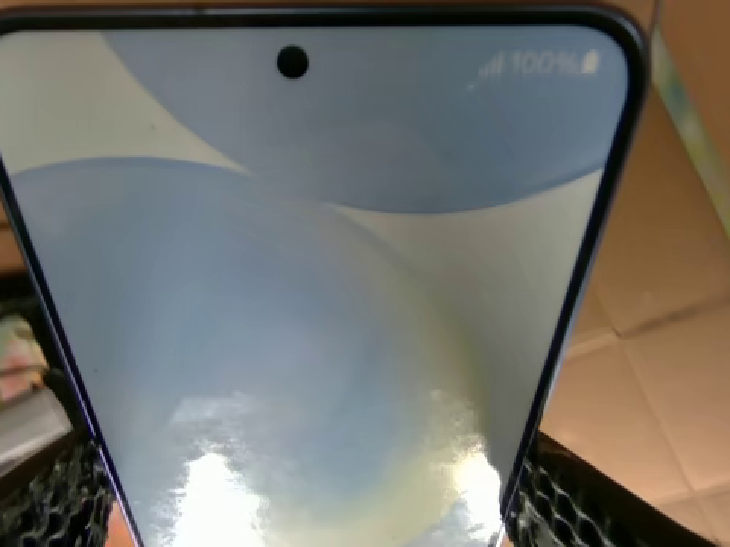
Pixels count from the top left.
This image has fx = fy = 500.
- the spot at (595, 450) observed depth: 95.5 cm
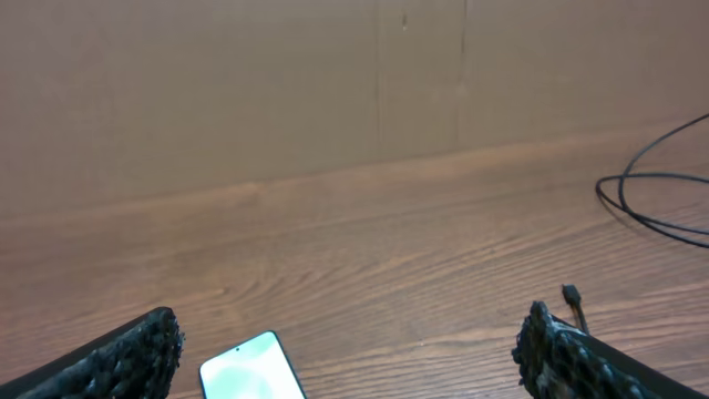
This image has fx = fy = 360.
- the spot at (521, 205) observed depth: 51.4 cm
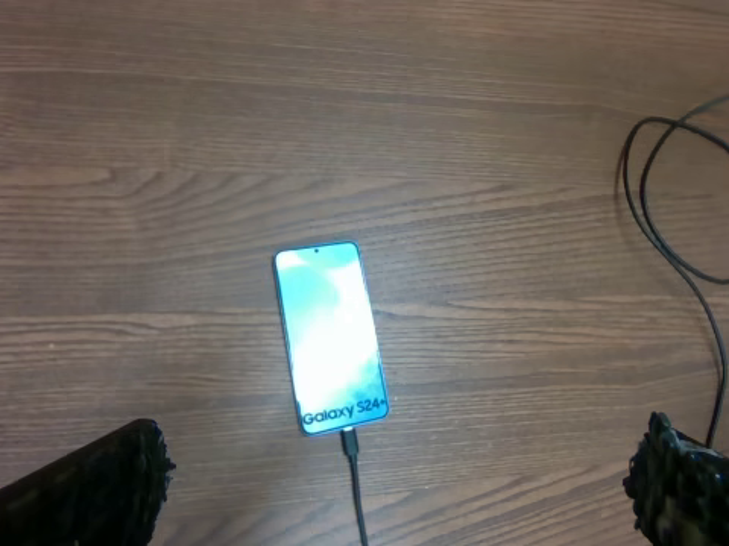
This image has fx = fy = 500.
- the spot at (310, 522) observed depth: 40.2 cm
